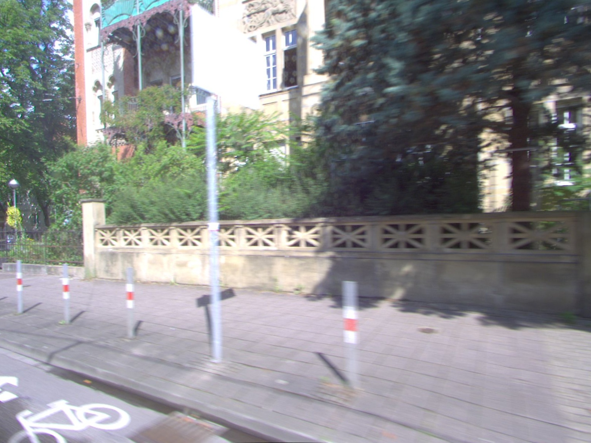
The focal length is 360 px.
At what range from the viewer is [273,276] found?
23.3 ft

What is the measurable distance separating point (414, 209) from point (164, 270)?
5.63 meters

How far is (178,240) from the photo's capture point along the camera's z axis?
826 centimetres

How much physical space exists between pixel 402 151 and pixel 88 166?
27.9ft

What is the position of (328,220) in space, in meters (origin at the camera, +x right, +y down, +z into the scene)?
(0.59, -0.01, 6.62)

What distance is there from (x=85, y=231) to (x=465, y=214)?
9108mm

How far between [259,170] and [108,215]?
200 inches

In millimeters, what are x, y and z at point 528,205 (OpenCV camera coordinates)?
(3816, -245, 6131)

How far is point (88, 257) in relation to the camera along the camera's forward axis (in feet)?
31.1

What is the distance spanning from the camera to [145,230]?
28.4 feet

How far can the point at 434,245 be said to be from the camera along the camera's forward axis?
19.3ft

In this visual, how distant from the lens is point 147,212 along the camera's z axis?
8666 mm

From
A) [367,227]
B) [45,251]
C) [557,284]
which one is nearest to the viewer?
[557,284]

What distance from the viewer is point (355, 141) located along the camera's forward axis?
20.0ft

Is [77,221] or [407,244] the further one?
[77,221]

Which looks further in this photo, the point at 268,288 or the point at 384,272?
the point at 268,288

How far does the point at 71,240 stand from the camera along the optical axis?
1065cm

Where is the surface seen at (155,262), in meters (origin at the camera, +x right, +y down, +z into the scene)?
(-3.34, 0.93, 8.48)

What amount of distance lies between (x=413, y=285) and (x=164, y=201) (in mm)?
5744

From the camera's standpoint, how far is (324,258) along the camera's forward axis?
21.8 feet

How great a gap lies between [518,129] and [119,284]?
28.2 feet

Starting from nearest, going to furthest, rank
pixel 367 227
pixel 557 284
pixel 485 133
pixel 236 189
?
pixel 557 284 < pixel 367 227 < pixel 485 133 < pixel 236 189

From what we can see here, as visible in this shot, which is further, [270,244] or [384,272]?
[270,244]
